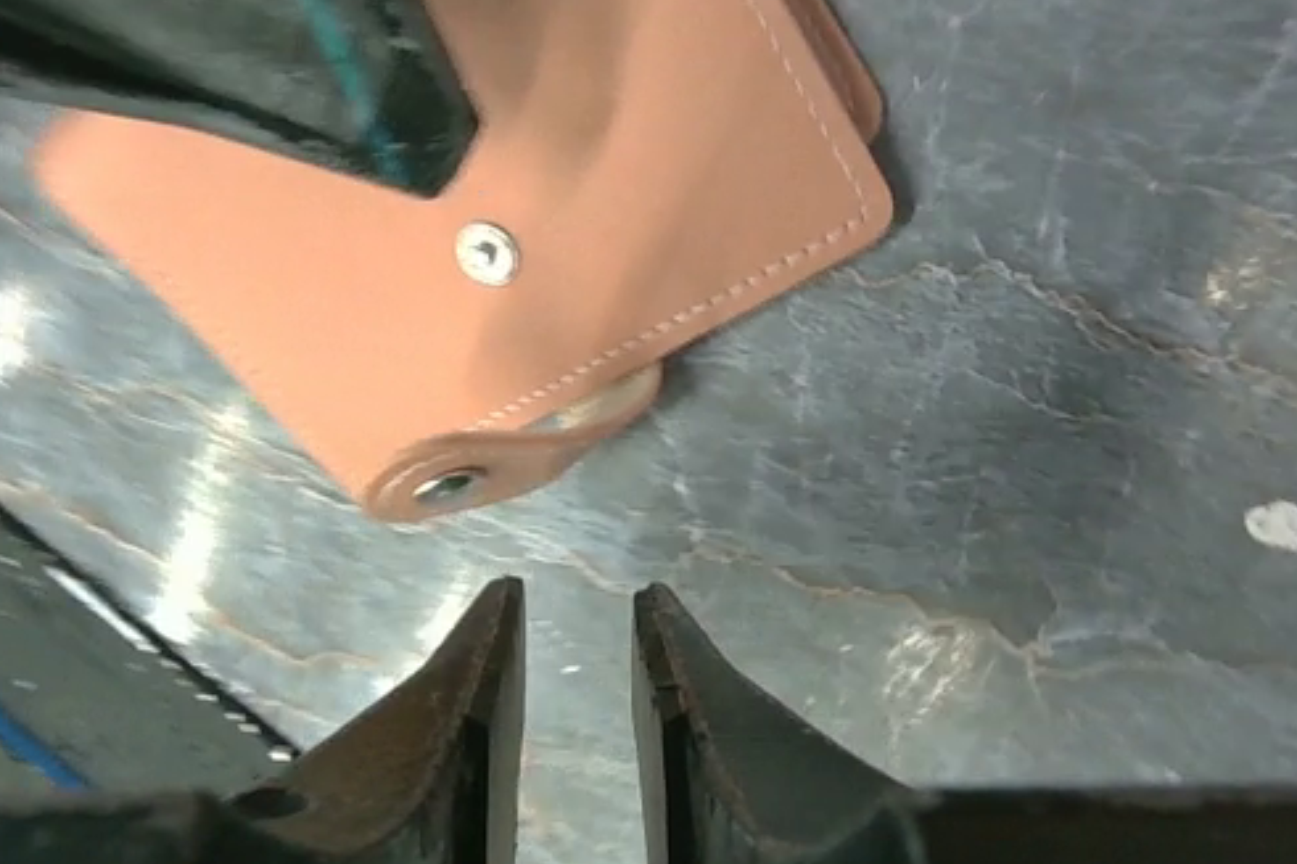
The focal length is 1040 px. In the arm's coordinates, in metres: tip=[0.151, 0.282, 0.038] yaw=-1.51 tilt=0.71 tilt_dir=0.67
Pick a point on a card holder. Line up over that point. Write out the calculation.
Card holder: pixel (666, 170)
Spot straight below the gripper: (643, 548)
Offset right in the image ≈ 0.010 m
Offset up in the image ≈ 0.060 m
Image right, in the arm's axes = (cos(yaw), sin(yaw)) = (cos(-1.51), sin(-1.51)) = (0.061, -0.998)
Image up, in the arm's axes = (-sin(yaw), cos(yaw)) = (0.998, 0.061)
Move = offset right × image right + offset up × image up = 0.010 × (0.061, -0.998) + 0.060 × (0.998, 0.061) = (0.060, -0.006) m
Target = tip + move = (0.151, 0.282) + (0.060, -0.006) = (0.211, 0.276) m
Length of the move = √(0.060² + (-0.006)²) = 0.060 m
Lined up before moving (within 0.02 m)? 0.060 ≥ 0.02, so no
